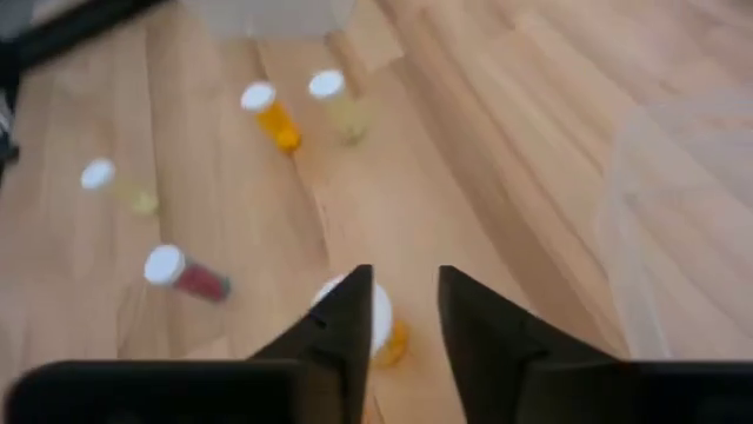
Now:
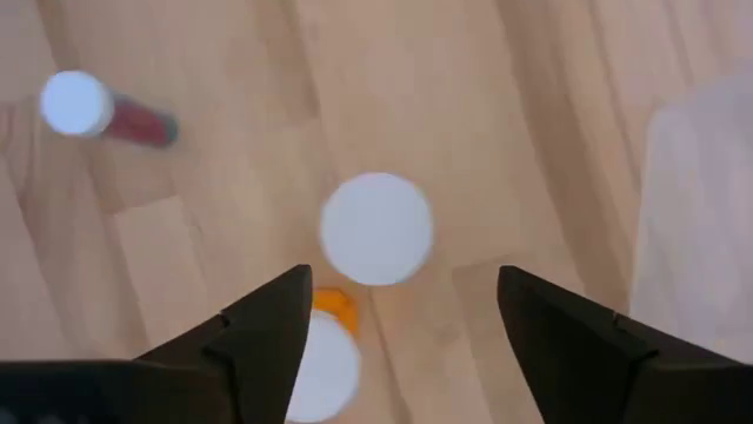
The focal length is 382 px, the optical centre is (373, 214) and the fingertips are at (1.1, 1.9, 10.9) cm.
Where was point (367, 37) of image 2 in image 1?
[360, 204]
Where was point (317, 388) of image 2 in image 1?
out of view
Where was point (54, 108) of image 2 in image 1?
[151, 267]
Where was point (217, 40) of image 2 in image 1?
[262, 225]
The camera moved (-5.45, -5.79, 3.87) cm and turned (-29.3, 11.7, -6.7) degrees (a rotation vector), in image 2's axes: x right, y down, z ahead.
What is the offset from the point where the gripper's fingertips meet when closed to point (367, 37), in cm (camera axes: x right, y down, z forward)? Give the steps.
Same point in image 1: (360, 204)
Lens distortion: small
With the camera's turn undone = (360, 204) rotated by (29.3, -11.7, 6.7) degrees = (284, -25)
Parallax in x = 284 - 367 = -83 px
Pixels from centre = 284 - 373 = -89 px
Depth = (focal length * move right - pixels from centre * move ahead) / parallax = (382 * (-5.45) - (-89) * 3.87) / (-83) = (-2081.9 - (-344.43)) / (-83) = -1737.47 / (-83) = 20.9 cm
Right of the camera = (x - centre x) * depth / focal length = (367 - 373) * 20.9 / 382 = -0.3 cm
Down from the camera = (y - centre y) * depth / focal length = (37 - 214) * 20.9 / 382 = -9.7 cm
Offset = (right, down, depth) - fingertips = (-0.3, -9.7, 20.9) - (1.1, 1.9, 10.9) = (-1.4, -11.6, 10.0) cm
Between the fingers? no
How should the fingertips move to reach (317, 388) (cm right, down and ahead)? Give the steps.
Same point in image 1: out of view, so can't triangulate
Depth ~ 15.4 cm
Right of the camera = (x - centre x) * depth / focal length = (317 - 373) * 15.4 / 382 = -2.3 cm
Down from the camera = (y - centre y) * depth / focal length = (388 - 214) * 15.4 / 382 = 7.0 cm
Offset = (right, down, depth) - fingertips = (-2.3, 7.0, 15.4) - (1.1, 1.9, 10.9) = (-3.4, 5.1, 4.5) cm
Between the fingers? no
